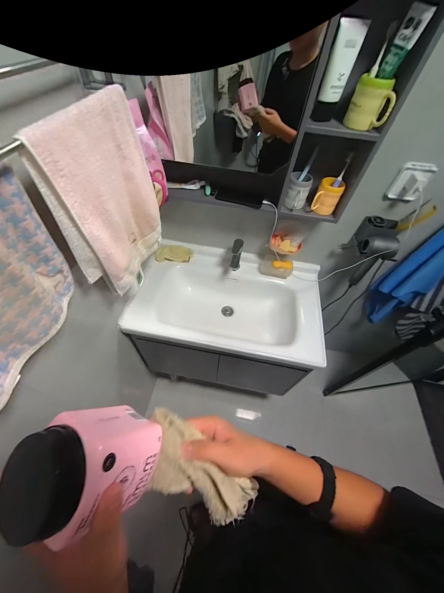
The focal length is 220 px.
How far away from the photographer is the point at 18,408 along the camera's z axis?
0.490 m

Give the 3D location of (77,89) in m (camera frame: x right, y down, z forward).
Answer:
(-0.324, -0.462, 0.502)

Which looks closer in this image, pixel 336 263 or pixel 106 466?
pixel 106 466

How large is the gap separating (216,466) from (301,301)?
84.8 centimetres

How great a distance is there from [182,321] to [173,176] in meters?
0.632

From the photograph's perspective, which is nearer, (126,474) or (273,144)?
(126,474)

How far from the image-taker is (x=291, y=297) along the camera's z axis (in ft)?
3.383

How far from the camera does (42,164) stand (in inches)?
13.52

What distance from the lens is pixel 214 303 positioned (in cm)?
113.8

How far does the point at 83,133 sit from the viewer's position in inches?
16.09

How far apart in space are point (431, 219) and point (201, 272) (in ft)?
3.047

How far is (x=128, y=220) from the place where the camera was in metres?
0.617

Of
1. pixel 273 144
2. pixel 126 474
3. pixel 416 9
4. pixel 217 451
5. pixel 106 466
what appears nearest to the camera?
pixel 106 466

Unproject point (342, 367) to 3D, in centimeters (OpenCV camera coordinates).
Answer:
(79.2, 46.7, 146.1)

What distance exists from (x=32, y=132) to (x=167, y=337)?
715 mm

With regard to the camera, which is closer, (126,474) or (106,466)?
(106,466)

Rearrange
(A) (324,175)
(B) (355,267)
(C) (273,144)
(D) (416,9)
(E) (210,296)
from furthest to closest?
1. (C) (273,144)
2. (E) (210,296)
3. (B) (355,267)
4. (A) (324,175)
5. (D) (416,9)

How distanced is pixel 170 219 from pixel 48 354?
2.528 feet

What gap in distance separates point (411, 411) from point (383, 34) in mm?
1898

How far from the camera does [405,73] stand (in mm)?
494

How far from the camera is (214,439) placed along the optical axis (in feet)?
0.953

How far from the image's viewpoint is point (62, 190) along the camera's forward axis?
0.386 meters

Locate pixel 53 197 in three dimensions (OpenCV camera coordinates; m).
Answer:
(-0.293, -0.172, 0.388)
